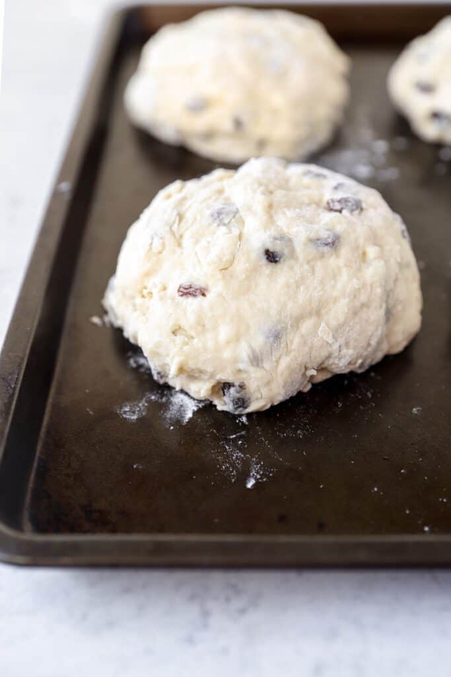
- true width of the raisin studded dough at pixel (263, 282) (cm): 14.4
- foreground pick, the raisin studded dough at pixel (263, 282) vs the second dough ball at pixel (241, 84): raisin studded dough
- object length the second dough ball at pixel (241, 84) (cm): 13.1
